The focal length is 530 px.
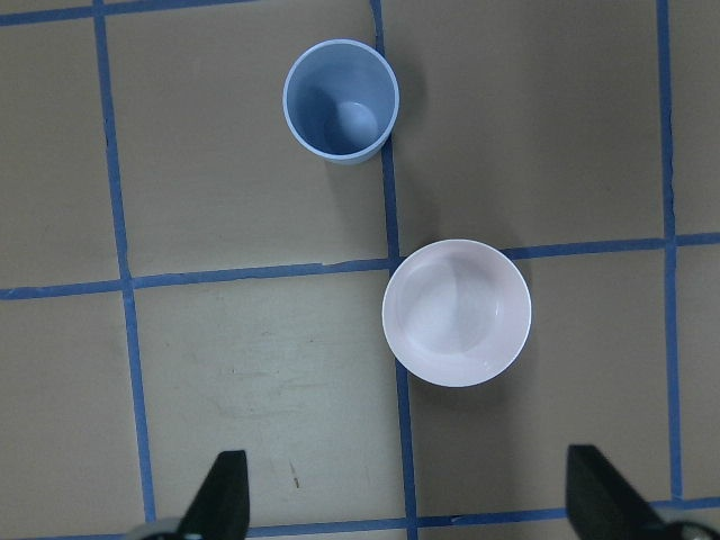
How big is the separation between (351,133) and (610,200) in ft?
0.740

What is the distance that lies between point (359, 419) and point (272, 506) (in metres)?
0.118

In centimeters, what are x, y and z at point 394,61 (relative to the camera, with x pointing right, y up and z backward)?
(2.1, 17.1, -43.4)

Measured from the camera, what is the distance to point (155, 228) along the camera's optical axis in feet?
1.499

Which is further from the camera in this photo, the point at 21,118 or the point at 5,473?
the point at 5,473

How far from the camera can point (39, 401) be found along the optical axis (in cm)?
48.2

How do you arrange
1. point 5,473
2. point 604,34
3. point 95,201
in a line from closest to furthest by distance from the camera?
point 604,34
point 95,201
point 5,473

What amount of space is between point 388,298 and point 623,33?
0.287 meters

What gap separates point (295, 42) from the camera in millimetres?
432

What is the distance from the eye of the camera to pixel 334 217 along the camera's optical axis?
0.452m

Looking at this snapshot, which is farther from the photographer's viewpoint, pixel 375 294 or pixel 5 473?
pixel 5 473

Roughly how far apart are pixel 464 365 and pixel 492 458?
102 millimetres

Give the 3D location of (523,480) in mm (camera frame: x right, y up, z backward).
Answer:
(141, -195, -481)

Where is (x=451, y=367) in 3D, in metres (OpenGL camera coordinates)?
(0.070, -0.084, -0.448)

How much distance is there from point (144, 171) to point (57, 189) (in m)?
0.078

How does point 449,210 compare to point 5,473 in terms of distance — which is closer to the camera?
point 449,210

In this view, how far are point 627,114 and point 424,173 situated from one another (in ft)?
0.567

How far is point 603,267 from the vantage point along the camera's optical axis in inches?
17.72

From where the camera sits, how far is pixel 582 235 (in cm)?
44.8

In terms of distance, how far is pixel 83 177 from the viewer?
45.1cm

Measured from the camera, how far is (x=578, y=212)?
1.463 ft

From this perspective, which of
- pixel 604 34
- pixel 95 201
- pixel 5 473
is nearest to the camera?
pixel 604 34

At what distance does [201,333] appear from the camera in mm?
468
